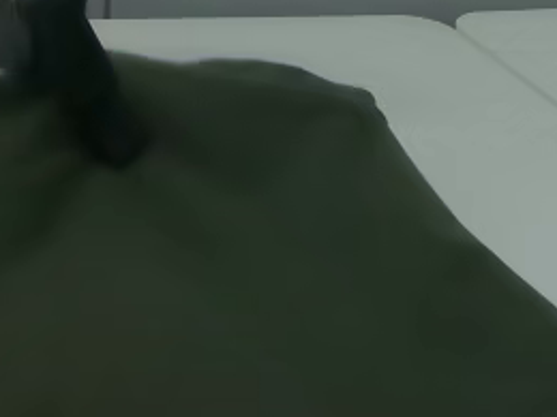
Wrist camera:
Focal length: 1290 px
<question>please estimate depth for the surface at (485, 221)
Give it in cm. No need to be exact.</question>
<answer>57 centimeters.</answer>
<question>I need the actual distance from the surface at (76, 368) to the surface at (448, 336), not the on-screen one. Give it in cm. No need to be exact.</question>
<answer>13 centimeters.</answer>
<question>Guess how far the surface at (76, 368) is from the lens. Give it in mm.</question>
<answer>435 millimeters.</answer>
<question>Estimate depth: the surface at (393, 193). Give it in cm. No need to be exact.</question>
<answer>55 centimeters.</answer>
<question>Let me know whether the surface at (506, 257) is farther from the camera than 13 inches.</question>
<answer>Yes.</answer>
